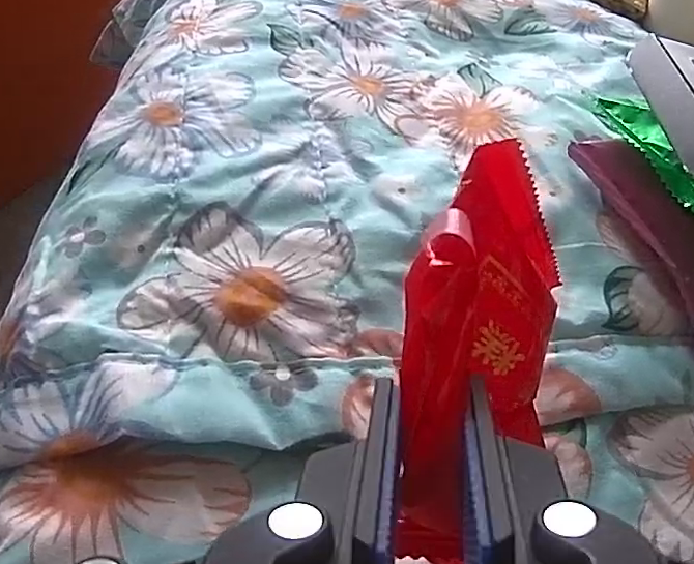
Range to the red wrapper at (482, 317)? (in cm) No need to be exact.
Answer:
11 cm
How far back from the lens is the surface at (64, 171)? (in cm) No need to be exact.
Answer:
90 cm
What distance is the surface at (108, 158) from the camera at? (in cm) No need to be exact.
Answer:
21 cm
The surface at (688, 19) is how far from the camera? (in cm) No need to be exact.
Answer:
34 cm
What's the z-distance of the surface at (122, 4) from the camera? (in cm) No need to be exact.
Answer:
48 cm
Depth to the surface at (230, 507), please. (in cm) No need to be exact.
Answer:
15 cm
